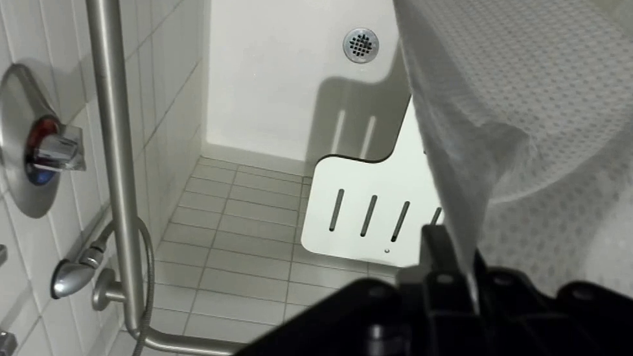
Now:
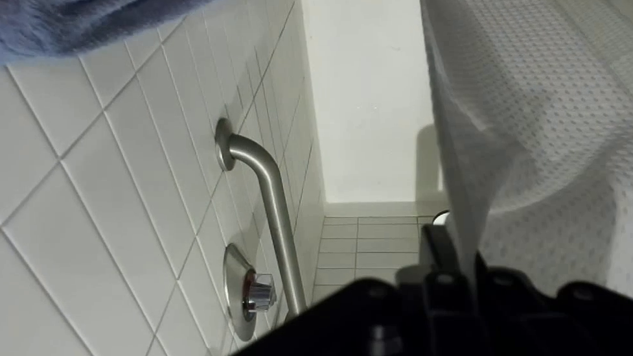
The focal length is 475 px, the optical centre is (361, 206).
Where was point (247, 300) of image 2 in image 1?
[35, 152]
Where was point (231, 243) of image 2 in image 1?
[23, 65]
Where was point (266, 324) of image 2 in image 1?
[75, 218]
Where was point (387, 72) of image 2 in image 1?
[299, 4]
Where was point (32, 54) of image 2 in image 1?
out of view
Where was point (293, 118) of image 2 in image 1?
[176, 9]
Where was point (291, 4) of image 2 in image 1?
out of view
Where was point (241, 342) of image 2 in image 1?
[21, 213]
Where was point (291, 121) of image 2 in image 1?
[172, 8]
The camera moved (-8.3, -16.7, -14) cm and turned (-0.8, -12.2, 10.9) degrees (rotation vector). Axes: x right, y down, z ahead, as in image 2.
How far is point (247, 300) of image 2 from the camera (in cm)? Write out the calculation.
Same point in image 1: (35, 152)
Lens distortion: small
With the camera's turn undone = (35, 152) rotated by (0.8, 12.2, -10.9) degrees = (162, 198)
Parallax in y = 198 - 300 = -102 px
Pixels from centre = 198 - 206 = -8 px
Depth = (focal length · move down - pixels from centre · move ahead) / parallax = (475 · (-16.7) - (-8) · (-14)) / (-102) = (-7932.5 - 112) / (-102) = -8044.5 / (-102) = 78.9 cm
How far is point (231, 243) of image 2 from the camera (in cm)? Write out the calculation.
Same point in image 1: (23, 65)
Lens distortion: small
With the camera's turn undone = (23, 65) rotated by (0.8, 12.2, -10.9) degrees = (138, 125)
Parallax in y = 125 - 243 = -118 px
Pixels from centre = 125 - 206 = -81 px
Depth = (focal length · move down - pixels from centre · move ahead) / parallax = (475 · (-16.7) - (-81) · (-14)) / (-118) = (-7932.5 - 1134) / (-118) = -9066.5 / (-118) = 76.8 cm
